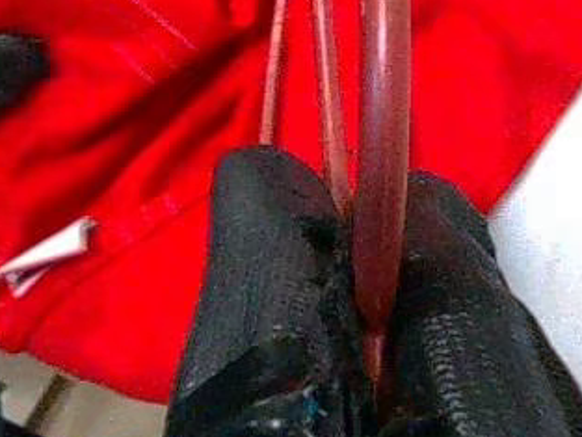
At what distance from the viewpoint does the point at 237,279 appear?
68mm

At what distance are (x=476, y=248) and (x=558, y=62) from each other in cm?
11.1

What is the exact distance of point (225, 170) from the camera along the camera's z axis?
91 mm

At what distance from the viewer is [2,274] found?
217mm

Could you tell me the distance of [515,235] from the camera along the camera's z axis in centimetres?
15.6

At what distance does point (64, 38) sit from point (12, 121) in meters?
0.030

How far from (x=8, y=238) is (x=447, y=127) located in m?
0.130

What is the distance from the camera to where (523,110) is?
0.169 m

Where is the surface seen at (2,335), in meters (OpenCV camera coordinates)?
(-0.081, 0.033, 0.215)

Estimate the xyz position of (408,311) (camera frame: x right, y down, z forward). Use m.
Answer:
(0.010, 0.008, 0.066)

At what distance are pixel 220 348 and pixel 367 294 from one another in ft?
0.045

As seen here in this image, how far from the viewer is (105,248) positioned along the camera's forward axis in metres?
0.208

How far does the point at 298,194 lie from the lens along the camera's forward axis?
8.0cm

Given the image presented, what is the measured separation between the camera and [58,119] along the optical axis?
0.704ft

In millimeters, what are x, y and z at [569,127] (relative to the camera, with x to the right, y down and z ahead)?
(60, -20, 160)

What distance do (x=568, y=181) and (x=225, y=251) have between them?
0.105 m

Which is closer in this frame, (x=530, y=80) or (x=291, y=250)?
(x=291, y=250)

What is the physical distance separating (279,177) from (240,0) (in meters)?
0.145

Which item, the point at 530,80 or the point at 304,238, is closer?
the point at 304,238

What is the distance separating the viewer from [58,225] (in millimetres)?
219

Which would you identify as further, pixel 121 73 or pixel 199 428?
pixel 121 73
